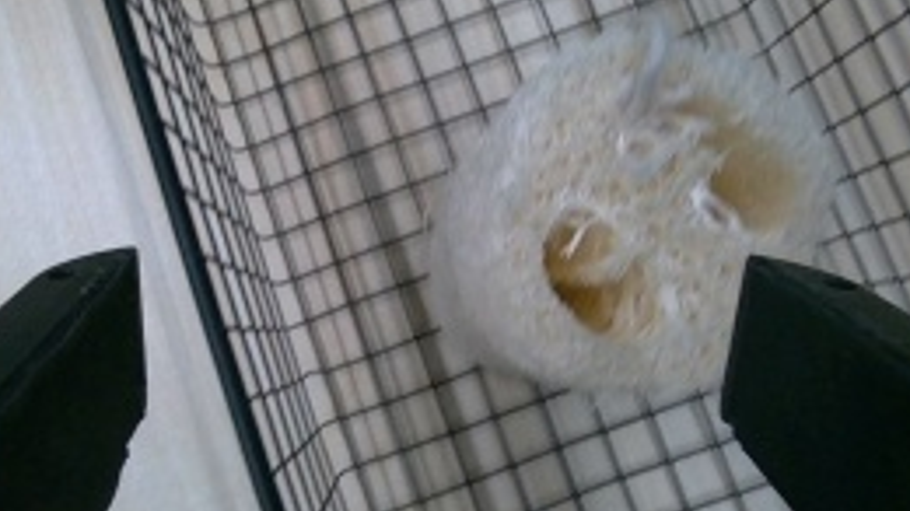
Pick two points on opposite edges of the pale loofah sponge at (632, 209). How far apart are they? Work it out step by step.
Actual span ≈ 6.3 cm
Endpoints: (515, 371), (742, 60)
Span in pixels = √((742 − 515)² + (371 − 60)²) = 385 px
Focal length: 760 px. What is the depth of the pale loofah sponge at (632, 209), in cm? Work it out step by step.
Depth = focal length × actual span ÷ span in pixels = 760 × 6.3 ÷ 385 = 12.4 cm
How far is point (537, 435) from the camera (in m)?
0.202
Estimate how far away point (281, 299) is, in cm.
21.1
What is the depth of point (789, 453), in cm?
8.4
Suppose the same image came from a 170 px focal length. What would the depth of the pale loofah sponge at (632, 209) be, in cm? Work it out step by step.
Depth = focal length × actual span ÷ span in pixels = 170 × 6.3 ÷ 385 = 2.8 cm
